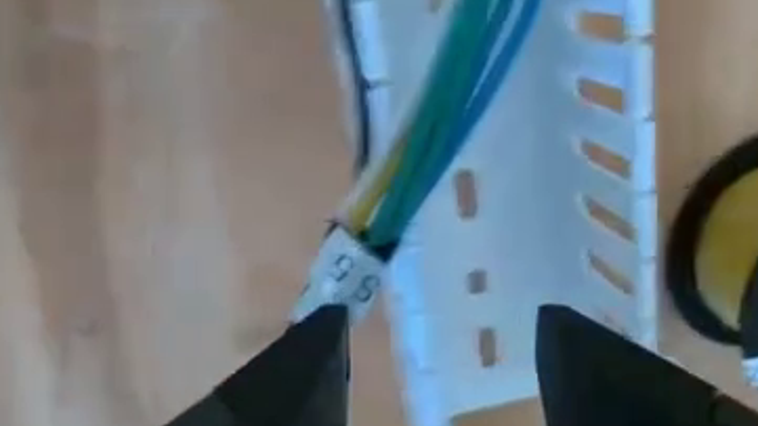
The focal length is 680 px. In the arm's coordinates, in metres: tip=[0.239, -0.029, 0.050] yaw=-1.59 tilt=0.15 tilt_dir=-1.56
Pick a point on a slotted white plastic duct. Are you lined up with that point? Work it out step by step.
Slotted white plastic duct: pixel (534, 231)
Going straight down, the gripper lands at: (389, 221)
Offset right in the image ~ 0.039 m
Offset up in the image ~ -0.005 m
Image right, in the arm's axes = (cos(yaw), sin(yaw)) = (cos(-1.59), sin(-1.59)) = (-0.019, -1.000)
Image up, in the arm's axes = (-sin(yaw), cos(yaw)) = (1.000, -0.019)
Move = offset right * image right + offset up * image up = 0.039 * (-0.019, -1.000) + (-0.005) * (1.000, -0.019) = (-0.006, -0.039) m
Goal = tip + move = (0.239, -0.029) + (-0.006, -0.039) = (0.233, -0.068) m
Distance to move = sqrt((-0.006)**2 + (-0.039)**2) = 0.039 m
Lined up (within 0.02 m)? 0.039 >= 0.02, so no
